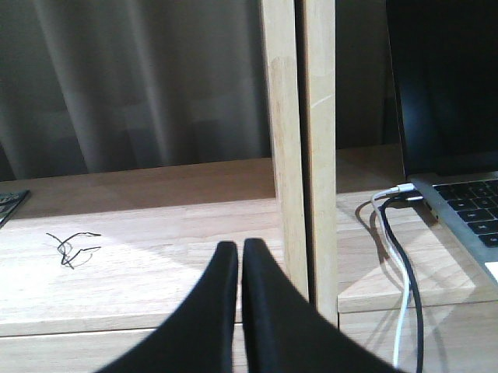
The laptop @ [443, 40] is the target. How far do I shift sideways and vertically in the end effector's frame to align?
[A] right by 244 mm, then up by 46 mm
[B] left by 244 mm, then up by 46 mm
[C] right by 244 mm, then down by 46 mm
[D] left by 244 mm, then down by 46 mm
[A] right by 244 mm, then up by 46 mm
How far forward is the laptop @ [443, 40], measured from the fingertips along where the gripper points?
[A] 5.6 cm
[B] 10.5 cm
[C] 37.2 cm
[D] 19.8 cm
[C] 37.2 cm
